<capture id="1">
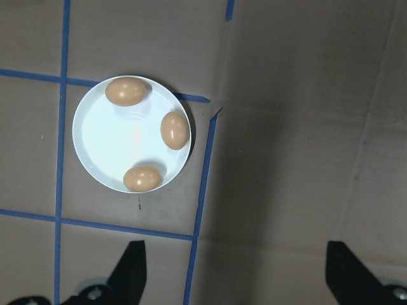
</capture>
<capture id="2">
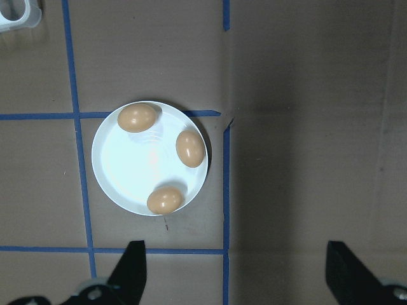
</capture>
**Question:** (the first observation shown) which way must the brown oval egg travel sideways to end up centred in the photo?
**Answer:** right

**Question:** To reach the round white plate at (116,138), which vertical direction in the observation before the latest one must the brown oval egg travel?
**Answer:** down

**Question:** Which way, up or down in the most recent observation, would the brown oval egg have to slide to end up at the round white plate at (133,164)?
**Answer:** down

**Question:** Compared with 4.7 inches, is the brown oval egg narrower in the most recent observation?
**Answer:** yes

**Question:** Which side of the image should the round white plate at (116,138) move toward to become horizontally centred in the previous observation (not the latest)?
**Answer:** right

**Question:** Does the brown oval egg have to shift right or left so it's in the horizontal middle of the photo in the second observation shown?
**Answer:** right

